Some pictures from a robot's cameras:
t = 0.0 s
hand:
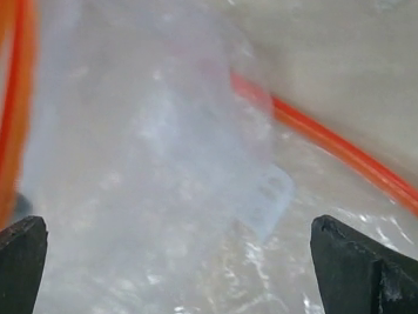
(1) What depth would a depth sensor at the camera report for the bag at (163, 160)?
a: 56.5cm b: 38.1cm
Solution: b: 38.1cm
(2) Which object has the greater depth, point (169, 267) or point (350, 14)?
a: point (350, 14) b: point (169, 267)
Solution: b: point (169, 267)
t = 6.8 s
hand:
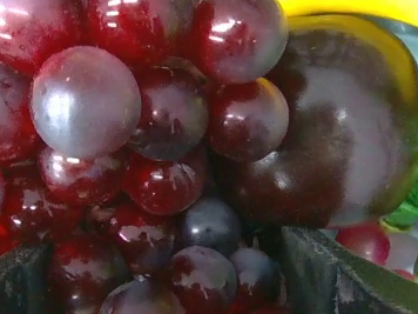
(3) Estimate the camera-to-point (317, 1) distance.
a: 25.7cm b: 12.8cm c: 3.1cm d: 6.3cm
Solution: b: 12.8cm
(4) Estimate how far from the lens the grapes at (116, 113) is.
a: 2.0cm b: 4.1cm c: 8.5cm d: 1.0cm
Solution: c: 8.5cm
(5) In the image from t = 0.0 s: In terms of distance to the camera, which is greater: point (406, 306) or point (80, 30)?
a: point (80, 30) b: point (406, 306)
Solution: a: point (80, 30)
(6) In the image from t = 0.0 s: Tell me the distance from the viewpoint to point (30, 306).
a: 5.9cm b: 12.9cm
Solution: b: 12.9cm
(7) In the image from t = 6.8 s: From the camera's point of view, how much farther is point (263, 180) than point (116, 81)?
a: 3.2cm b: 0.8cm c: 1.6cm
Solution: a: 3.2cm
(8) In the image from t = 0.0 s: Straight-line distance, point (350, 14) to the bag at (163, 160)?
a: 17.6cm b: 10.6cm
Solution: a: 17.6cm
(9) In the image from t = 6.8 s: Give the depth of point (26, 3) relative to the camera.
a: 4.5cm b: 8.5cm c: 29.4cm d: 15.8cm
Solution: b: 8.5cm
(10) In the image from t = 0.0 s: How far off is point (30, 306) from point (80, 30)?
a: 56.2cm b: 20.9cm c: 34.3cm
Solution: c: 34.3cm
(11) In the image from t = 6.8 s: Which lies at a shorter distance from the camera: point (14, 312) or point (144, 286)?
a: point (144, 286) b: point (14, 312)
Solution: b: point (14, 312)
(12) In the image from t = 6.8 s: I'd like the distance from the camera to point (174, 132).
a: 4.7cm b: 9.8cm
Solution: b: 9.8cm
